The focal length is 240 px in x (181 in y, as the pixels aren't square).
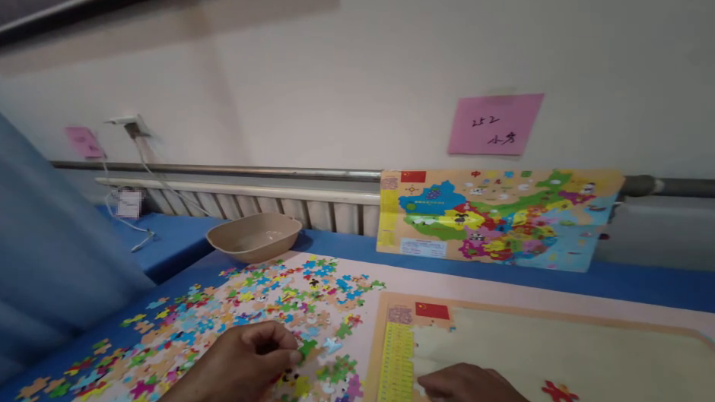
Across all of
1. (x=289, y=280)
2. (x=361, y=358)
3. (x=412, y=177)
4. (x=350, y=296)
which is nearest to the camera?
(x=361, y=358)

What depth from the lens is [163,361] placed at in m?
0.313

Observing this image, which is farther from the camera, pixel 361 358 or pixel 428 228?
pixel 428 228

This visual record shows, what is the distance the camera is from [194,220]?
2.870 feet

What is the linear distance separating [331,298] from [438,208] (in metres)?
0.343

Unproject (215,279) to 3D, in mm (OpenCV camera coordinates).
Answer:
(-321, 236, 502)

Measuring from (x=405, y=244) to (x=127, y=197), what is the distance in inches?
43.16

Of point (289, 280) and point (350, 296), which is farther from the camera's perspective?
point (289, 280)

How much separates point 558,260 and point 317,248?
533mm

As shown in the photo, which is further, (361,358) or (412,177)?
(412,177)

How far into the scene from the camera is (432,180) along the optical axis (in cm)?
54.4

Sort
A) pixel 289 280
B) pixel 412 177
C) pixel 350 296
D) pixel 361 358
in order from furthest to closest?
pixel 412 177, pixel 289 280, pixel 350 296, pixel 361 358

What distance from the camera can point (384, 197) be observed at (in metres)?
0.582

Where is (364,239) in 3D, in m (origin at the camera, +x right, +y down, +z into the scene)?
(0.018, 0.147, 0.680)

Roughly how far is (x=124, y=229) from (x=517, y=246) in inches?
46.60

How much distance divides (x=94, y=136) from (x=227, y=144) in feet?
2.227

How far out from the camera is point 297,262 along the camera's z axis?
555 mm

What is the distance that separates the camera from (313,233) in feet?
2.374

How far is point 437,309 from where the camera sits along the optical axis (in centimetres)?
40.7

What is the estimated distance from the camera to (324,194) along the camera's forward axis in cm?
64.5

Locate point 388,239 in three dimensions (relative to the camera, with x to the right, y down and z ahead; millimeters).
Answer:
(75, 128, 595)

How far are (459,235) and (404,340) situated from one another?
0.311m

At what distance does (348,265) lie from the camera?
0.543 m
